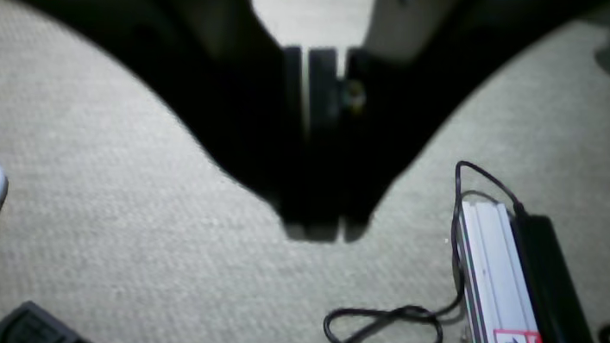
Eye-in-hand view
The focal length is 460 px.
please estimate depth for the aluminium rail
Use a full sentence. Answer 'None' if you can't see it. Answer: The estimated depth of the aluminium rail from the camera is 54.0 centimeters.
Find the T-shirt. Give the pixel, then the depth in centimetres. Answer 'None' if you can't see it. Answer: None
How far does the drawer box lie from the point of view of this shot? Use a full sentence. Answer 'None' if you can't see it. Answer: None
